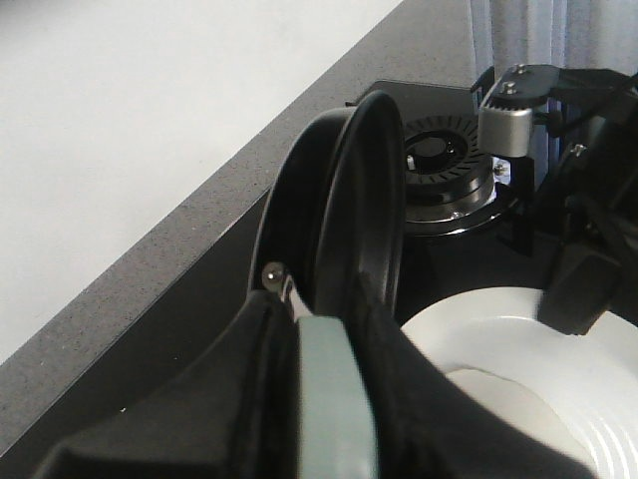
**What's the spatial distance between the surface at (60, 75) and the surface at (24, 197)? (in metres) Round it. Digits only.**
0.12

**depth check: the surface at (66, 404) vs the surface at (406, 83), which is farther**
surface at (406, 83)

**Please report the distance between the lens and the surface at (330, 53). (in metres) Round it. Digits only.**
0.73

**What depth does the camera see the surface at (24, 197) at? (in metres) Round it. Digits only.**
0.45

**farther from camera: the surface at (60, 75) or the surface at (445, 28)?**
surface at (445, 28)

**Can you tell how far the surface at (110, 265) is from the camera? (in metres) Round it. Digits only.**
0.54

